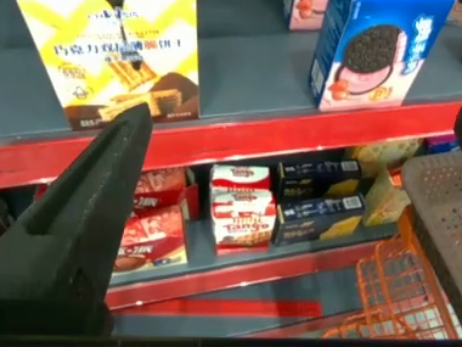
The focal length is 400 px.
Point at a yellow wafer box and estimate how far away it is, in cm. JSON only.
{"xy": [110, 37], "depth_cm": 28.3}
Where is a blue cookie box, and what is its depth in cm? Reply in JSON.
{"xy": [384, 31], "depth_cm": 33.5}
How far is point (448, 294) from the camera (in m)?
0.42
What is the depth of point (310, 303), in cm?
105.9
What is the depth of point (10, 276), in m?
0.07
